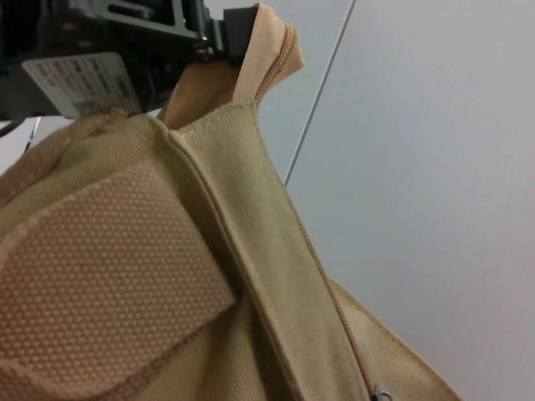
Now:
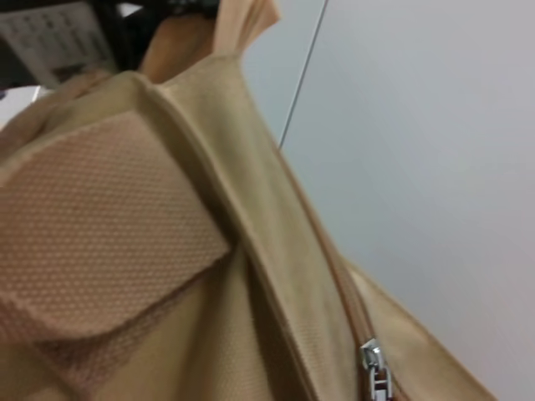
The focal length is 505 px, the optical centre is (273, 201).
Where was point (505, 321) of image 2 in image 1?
[517, 349]
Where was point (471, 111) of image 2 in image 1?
[493, 130]
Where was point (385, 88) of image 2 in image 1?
[405, 102]
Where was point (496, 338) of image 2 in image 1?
[507, 367]
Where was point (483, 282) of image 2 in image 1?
[497, 308]
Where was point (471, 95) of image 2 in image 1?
[494, 114]
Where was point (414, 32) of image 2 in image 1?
[437, 45]
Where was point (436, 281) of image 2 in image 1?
[448, 304]
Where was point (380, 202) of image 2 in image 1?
[394, 219]
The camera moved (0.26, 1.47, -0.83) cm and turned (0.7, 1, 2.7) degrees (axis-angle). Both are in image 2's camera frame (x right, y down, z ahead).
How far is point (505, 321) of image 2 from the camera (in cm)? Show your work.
Match in image 1: (517, 349)
Lens distortion: small
Corrected for the turn = (517, 349) rotated by (-0.7, -1, -2.7) degrees = (514, 343)
Disparity in y = 343 - 321 = 22 px
Pixels from centre = 343 - 201 = 142 px
Depth = (focal length × move down - pixels from centre × move ahead) / disparity = (505 × 1.47 - 142 × (-0.83)) / 22 = (742.35 - (-117.86)) / 22 = 860.21 / 22 = 39.1 cm
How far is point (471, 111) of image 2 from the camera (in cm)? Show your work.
Match in image 1: (493, 130)
Lens distortion: small
Corrected for the turn = (493, 130) rotated by (-0.7, -1, -2.7) degrees = (479, 127)
Disparity in y = 127 - 111 = 16 px
Pixels from centre = 127 - 201 = -74 px
Depth = (focal length × move down - pixels from centre × move ahead) / disparity = (505 × 1.47 - (-74) × (-0.83)) / 16 = (742.35 - 61.42) / 16 = 680.93 / 16 = 42.6 cm
